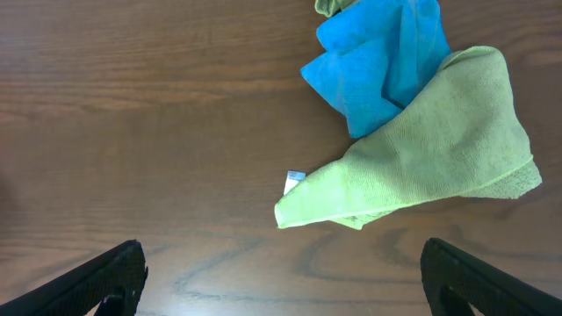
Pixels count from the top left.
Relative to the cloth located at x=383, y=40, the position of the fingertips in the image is lower.
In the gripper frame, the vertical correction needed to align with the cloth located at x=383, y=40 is 0.058 metres up.
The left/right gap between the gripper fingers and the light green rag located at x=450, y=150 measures 0.173 metres right.
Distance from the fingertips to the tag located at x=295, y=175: 0.243 metres.
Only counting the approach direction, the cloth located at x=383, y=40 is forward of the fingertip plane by 0.266 metres.
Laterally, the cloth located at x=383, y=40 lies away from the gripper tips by 0.114 metres right.
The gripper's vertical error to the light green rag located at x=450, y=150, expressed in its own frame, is 0.042 metres down.
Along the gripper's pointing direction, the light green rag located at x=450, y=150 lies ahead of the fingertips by 0.193 metres.
